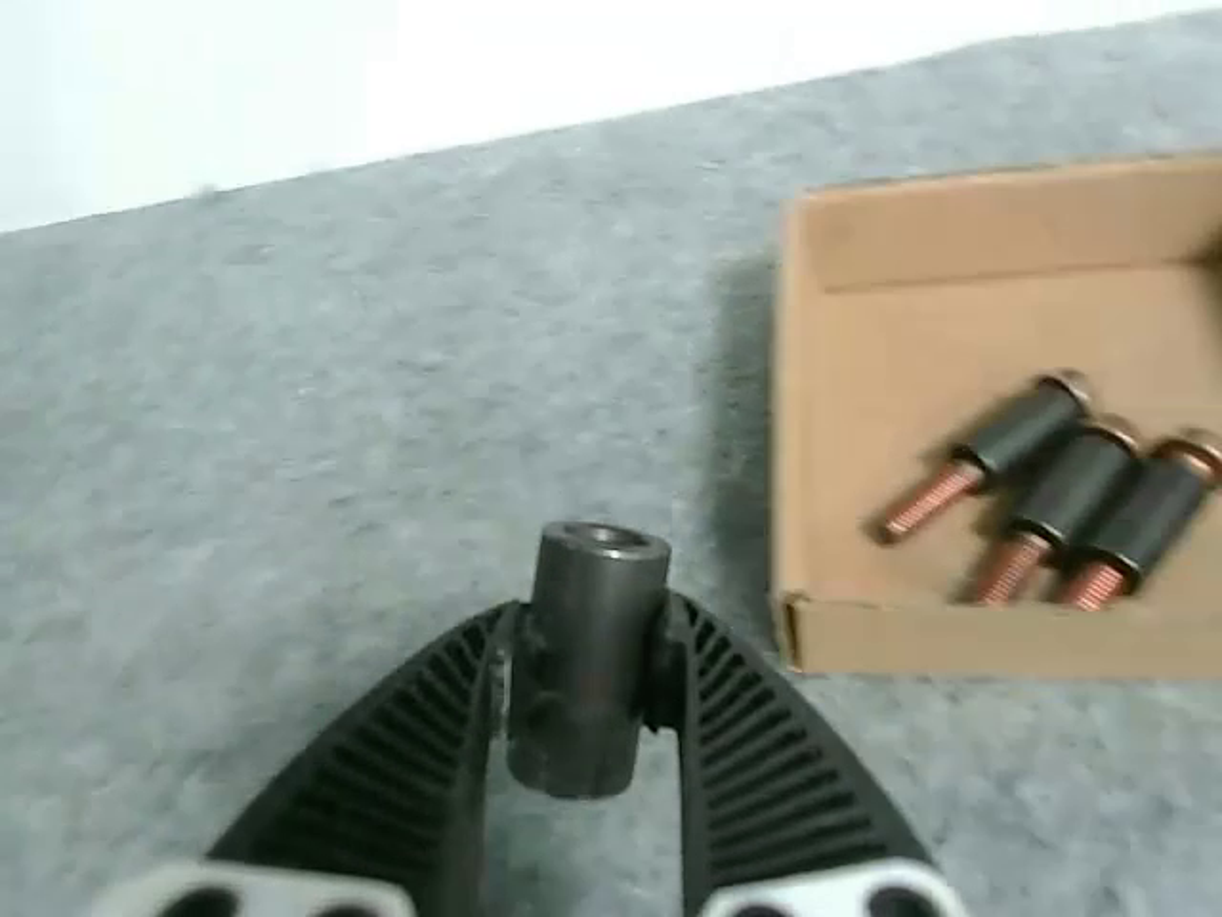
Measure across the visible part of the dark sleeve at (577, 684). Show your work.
Real size ≈ 3.9 cm
Edge pixels: (555, 795), (609, 525)
Apparent size = √((609 - 555)² + (795 - 525)²) = 275 px
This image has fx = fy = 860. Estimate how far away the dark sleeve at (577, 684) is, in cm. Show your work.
Distance = focal length × real size / apparent size = 860 × 3.9 / 275 = 12.2 cm
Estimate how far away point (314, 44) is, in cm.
40.2
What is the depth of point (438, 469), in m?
0.295
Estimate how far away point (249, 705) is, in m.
0.249
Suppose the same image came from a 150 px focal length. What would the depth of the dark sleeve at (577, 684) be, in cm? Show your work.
Distance = focal length × real size / apparent size = 150 × 3.9 / 275 = 2.1 cm
